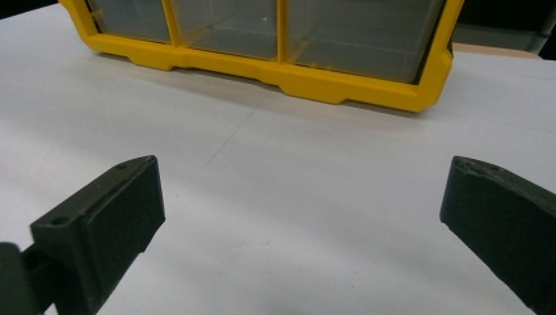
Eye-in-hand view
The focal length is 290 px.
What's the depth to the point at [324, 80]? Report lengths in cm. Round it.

Around 24 centimeters.

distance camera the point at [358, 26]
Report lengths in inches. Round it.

Looks like 9 inches.

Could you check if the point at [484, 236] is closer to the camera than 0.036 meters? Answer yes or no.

No

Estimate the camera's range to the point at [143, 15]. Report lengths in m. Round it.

Maybe 0.30 meters.

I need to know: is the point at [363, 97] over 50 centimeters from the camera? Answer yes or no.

No

